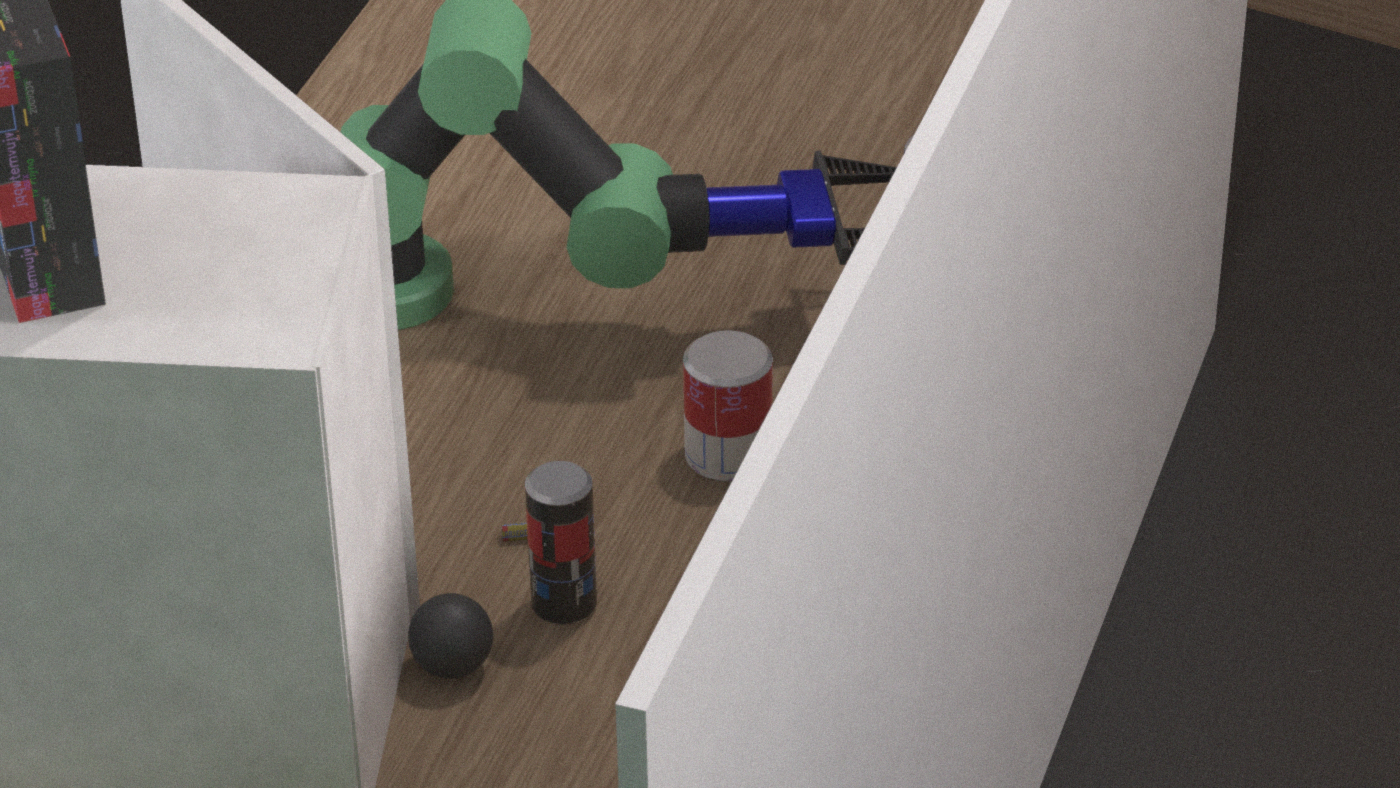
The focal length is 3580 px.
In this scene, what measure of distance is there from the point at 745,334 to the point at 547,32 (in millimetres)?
673

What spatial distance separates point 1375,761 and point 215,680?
1635 mm

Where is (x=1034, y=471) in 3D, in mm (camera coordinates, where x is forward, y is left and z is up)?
(3380, -316, -73)

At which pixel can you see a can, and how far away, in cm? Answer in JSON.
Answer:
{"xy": [724, 400], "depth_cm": 294.7}

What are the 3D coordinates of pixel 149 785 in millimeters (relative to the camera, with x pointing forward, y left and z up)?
(2679, 413, -293)

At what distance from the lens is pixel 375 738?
107.10 inches

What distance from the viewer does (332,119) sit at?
3.437 meters

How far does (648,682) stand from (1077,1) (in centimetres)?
108.7

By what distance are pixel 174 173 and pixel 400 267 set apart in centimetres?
57.8

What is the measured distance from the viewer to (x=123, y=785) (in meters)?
2.682

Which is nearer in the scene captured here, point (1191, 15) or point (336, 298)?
point (336, 298)

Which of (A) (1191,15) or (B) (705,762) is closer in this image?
(B) (705,762)

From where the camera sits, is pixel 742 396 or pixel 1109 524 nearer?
pixel 742 396

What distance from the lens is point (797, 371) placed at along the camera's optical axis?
8.125 feet

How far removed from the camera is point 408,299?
10.356ft

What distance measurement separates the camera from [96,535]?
2526 millimetres

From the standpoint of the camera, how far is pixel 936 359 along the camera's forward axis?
2.844 m

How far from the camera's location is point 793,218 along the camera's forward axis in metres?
3.065
